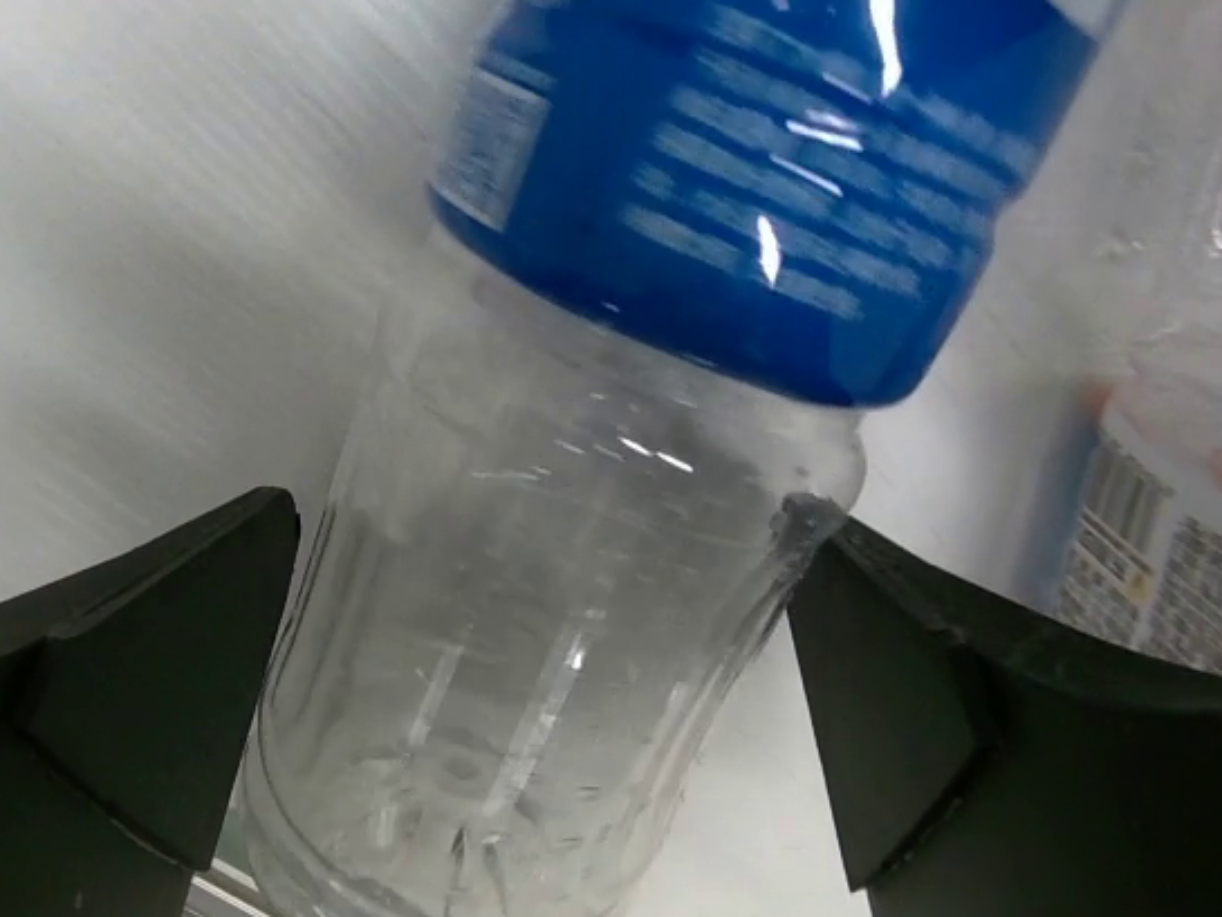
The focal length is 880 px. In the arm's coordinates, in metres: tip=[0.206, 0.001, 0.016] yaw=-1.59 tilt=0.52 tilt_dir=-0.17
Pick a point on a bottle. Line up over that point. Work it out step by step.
Bottle: pixel (743, 140)
Spot straight below the gripper: (532, 510)
Gap right in the picture ≈ 0.027 m
Gap up in the picture ≈ 0.062 m
Picture right, in the arm's axes = (cos(yaw), sin(yaw)) = (cos(-1.59), sin(-1.59)) = (-0.019, -1.000)
Picture up, in the arm's axes = (-sin(yaw), cos(yaw)) = (1.000, -0.019)
Move = gap right × picture right + gap up × picture up = 0.027 × (-0.019, -1.000) + 0.062 × (1.000, -0.019) = (0.061, -0.028) m
New position = tip + move = (0.206, 0.001) + (0.061, -0.028) = (0.267, -0.027) m
Distance to move = √(0.061² + (-0.028)²) = 0.067 m
Lined up to begin with (within 0.02 m)? 0.067 ≥ 0.02, so no
